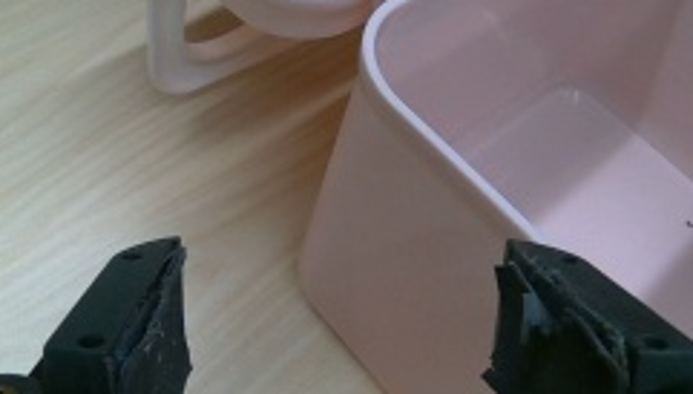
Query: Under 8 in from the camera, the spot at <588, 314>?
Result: Yes.
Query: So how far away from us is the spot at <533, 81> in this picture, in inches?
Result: 12.8 in.
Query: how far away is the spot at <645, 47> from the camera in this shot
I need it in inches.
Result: 12.6 in.
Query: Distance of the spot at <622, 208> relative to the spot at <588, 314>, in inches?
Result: 10.1 in.
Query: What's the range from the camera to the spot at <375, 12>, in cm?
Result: 16.0 cm.
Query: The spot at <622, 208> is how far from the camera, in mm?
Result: 315 mm.
